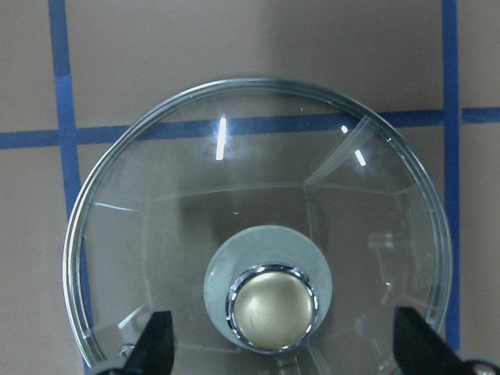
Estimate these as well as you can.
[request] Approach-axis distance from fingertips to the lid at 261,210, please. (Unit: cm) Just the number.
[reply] 6.8
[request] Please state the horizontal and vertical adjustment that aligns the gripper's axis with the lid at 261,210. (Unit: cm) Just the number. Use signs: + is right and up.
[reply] (-0.7, 3.7)
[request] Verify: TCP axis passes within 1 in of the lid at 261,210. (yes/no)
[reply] no
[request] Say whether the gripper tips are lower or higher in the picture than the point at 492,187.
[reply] lower
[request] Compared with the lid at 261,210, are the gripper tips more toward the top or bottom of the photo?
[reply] bottom
